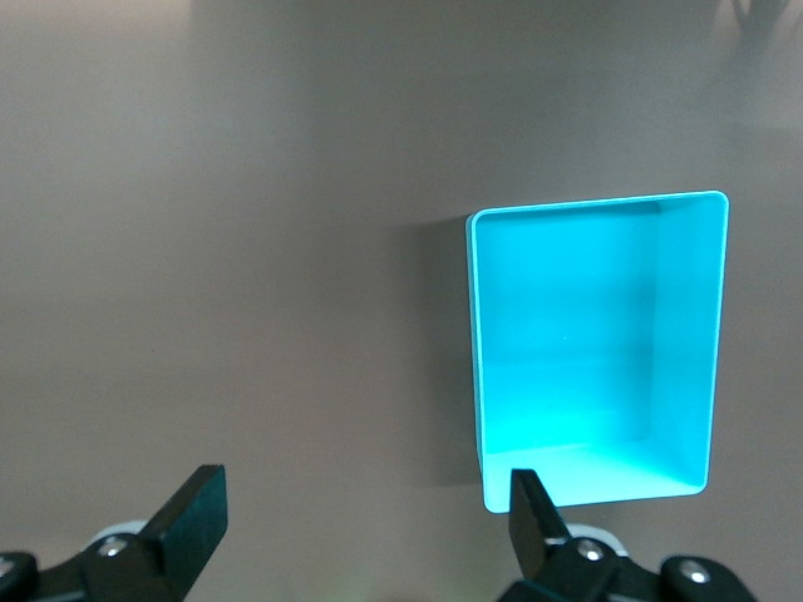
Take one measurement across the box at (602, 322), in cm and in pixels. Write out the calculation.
True size ≈ 30.2 cm
Edges: (595, 201), (613, 501)
Size in the image = sqrt((613 - 595)^2 + (501 - 201)^2) = 301 px
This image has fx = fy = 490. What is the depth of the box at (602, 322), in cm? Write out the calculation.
Depth = focal length * true size / size in the image = 490 * 30.2 / 301 = 49.2 cm
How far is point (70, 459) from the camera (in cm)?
53.4
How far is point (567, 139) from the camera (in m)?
0.473
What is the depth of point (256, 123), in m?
0.460
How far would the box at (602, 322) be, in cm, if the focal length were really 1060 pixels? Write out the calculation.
Depth = focal length * true size / size in the image = 1060 * 30.2 / 301 = 106.4 cm
